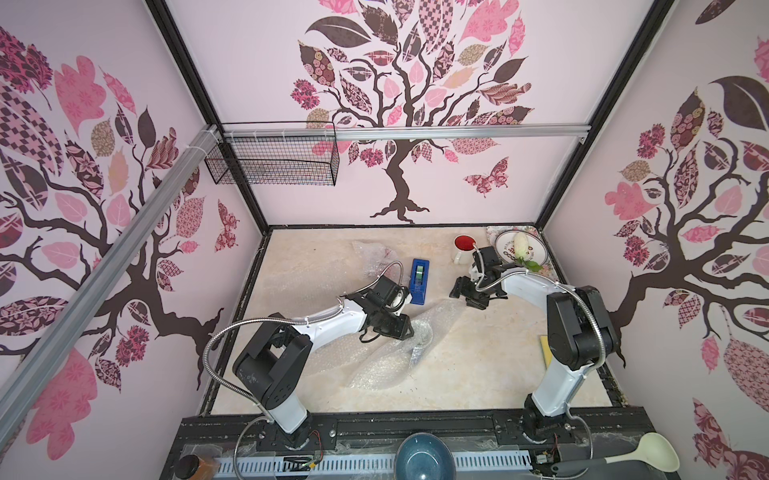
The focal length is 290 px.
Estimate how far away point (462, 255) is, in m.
1.04
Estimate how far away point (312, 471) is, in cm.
70.5
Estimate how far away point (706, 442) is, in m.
0.63
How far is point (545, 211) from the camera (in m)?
1.20
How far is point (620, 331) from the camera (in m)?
0.86
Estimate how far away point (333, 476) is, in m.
0.70
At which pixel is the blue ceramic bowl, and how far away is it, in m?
(421, 456), 0.710 m
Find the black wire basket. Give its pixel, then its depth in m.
(299, 161), 0.806 m
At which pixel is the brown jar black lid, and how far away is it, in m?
(197, 469), 0.631 m
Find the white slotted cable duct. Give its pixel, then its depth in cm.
(369, 463), 71.4 cm
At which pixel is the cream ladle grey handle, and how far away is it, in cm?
(656, 451), 71.4 cm
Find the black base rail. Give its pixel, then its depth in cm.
(615, 436), 74.5 cm
